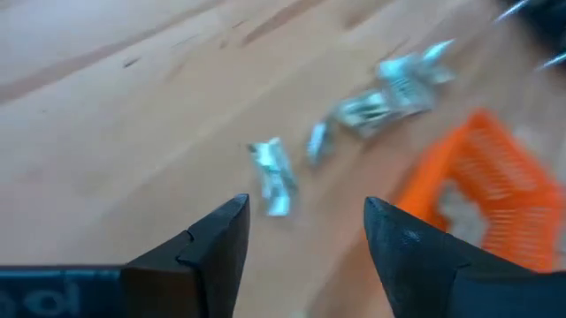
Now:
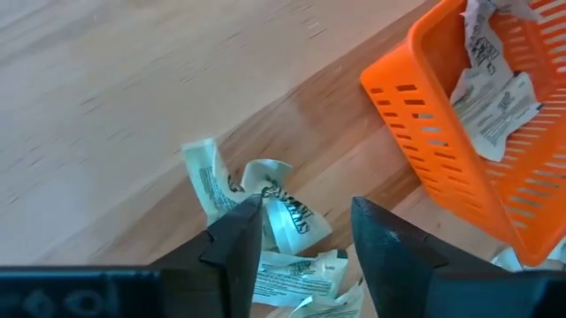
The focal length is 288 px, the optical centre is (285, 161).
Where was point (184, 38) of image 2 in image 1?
[270, 252]
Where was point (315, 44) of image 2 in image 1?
[344, 230]
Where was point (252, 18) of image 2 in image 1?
[305, 226]
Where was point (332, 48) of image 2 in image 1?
[354, 228]
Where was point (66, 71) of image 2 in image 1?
hidden
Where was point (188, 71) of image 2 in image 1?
[276, 273]
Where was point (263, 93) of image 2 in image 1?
[322, 272]
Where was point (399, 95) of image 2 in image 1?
hidden
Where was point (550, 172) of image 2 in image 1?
hidden
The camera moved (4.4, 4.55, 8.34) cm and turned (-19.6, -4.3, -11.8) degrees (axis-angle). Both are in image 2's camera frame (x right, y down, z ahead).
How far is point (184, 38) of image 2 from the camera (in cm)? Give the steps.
Match in image 1: (270, 252)
Lens distortion: small
With the camera's turn undone = (270, 252) rotated by (19.6, 4.3, 11.8) degrees = (284, 149)
Shift in y = 149 - 38 = 111 px
Pixels from centre = 149 - 161 = -12 px
Depth = (focal length * move down - pixels from centre * move ahead) / shift = (288 * 4.55 - (-12) * 8.34) / 111 = (1310.4 - (-100.08)) / 111 = 1410.48 / 111 = 12.7 cm
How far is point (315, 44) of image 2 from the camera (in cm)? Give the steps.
Match in image 1: (344, 230)
Lens distortion: small
With the camera's turn undone = (344, 230) rotated by (19.6, 4.3, 11.8) degrees = (360, 144)
Shift in y = 144 - 44 = 100 px
Pixels from centre = 144 - 161 = -17 px
Depth = (focal length * move down - pixels from centre * move ahead) / shift = (288 * 4.55 - (-17) * 8.34) / 100 = (1310.4 - (-141.78)) / 100 = 1452.18 / 100 = 14.5 cm
